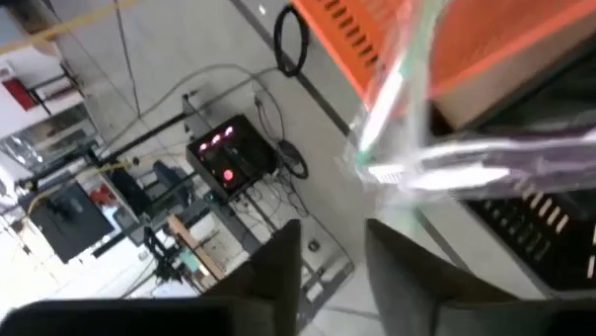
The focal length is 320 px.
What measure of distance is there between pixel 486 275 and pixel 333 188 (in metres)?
0.95

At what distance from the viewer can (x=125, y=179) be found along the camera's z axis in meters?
2.60

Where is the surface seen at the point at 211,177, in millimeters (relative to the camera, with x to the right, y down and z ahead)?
(-598, 65, 2223)

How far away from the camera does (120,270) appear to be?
10.900ft

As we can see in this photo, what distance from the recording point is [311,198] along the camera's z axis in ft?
7.68

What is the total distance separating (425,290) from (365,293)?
2827mm

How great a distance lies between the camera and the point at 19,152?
4427 millimetres

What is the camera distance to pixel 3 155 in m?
4.33

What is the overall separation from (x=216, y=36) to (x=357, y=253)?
1.74 m

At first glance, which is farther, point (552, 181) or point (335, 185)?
point (335, 185)

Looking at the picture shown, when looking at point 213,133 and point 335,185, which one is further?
point 213,133

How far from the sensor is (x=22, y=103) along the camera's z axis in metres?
4.83

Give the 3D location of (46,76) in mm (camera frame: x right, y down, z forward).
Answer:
(-4167, -1514, 5323)

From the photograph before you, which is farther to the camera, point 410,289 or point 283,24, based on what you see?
point 283,24

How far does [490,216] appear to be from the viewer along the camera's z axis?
0.600ft

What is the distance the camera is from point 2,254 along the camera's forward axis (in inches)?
134.76

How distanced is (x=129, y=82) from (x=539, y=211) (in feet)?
13.81
